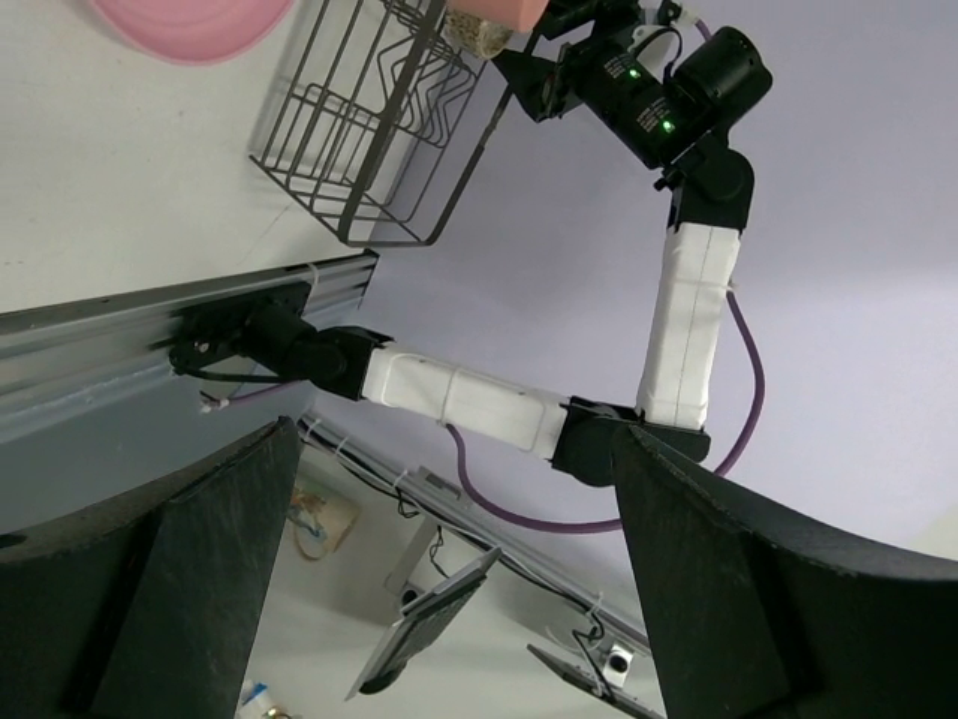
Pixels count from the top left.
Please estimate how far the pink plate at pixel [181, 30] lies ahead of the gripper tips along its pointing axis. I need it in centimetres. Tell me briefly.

28.4 cm in the pointing direction.

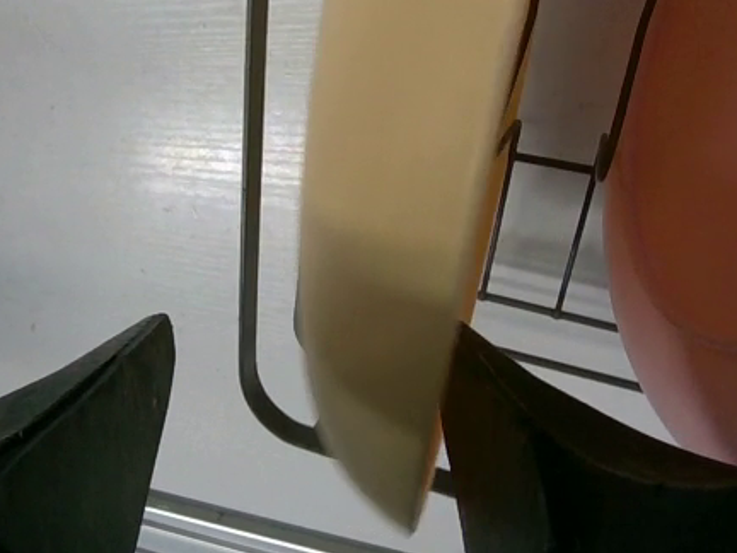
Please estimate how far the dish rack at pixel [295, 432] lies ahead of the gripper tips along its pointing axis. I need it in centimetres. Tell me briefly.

7.8 cm in the pointing direction.

